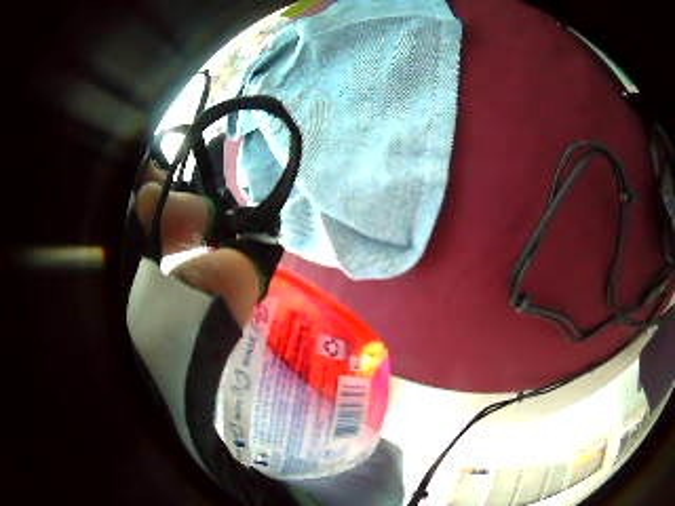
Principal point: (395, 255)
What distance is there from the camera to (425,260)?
0.440ft

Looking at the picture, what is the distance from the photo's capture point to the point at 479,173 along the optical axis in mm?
86

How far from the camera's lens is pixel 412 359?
214 millimetres

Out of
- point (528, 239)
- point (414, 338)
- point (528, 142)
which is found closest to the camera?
point (528, 142)

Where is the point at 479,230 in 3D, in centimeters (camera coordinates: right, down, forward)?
(5.3, -1.5, 10.0)

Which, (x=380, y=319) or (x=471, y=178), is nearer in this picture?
(x=471, y=178)

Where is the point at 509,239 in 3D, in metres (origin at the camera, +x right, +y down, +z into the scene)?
(0.069, -0.010, 0.090)

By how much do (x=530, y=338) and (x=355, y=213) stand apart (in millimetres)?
166

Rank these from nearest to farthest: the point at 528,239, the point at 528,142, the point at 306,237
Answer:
the point at 528,142 → the point at 528,239 → the point at 306,237

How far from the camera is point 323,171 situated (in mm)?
95

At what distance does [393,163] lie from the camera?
0.309 ft

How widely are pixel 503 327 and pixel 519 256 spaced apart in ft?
0.210

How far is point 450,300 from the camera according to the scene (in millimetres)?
135

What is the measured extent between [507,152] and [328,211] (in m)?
0.113

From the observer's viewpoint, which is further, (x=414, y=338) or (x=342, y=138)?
(x=414, y=338)

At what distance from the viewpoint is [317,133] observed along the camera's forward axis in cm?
8.9

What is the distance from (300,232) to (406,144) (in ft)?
0.341

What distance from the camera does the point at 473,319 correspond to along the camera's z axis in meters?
0.129

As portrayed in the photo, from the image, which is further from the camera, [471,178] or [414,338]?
[414,338]

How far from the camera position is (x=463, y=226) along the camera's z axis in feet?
0.347

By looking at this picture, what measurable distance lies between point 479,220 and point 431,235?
0.119 ft

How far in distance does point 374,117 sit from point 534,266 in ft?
0.453

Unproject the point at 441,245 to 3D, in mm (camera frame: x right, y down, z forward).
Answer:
(33, -7, 120)
